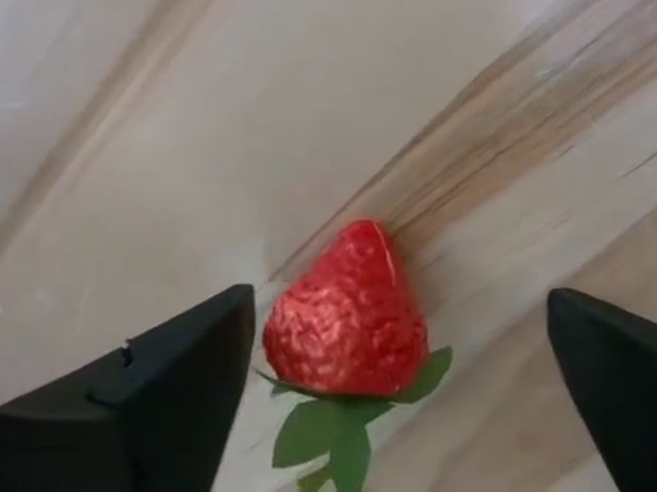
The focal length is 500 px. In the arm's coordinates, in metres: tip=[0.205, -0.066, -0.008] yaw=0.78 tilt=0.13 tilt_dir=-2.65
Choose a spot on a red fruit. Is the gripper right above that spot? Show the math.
Red fruit: pixel (346, 327)
Spot straight below the gripper: (405, 306)
Error right in the image ~ -0.010 m
Error up in the image ~ 0.006 m (measured parallel to the ground, though from here the point appears below the landing spot)
Image right, in the arm's axes = (cos(yaw), sin(yaw)) = (cos(0.78), sin(0.78)) = (0.711, 0.703)
Image up, in the arm's axes = (-sin(yaw), cos(yaw)) = (-0.703, 0.711)
Move = error right * image right + error up * image up = -0.010 * (0.711, 0.703) + 0.006 * (-0.703, 0.711) = (-0.011, -0.003) m
New position = tip + move = (0.205, -0.066) + (-0.011, -0.003) = (0.194, -0.069) m
Length of the move = sqrt((-0.011)**2 + (-0.003)**2) = 0.011 m
Lined up (within 0.02 m)? 0.011 < 0.02, so yes
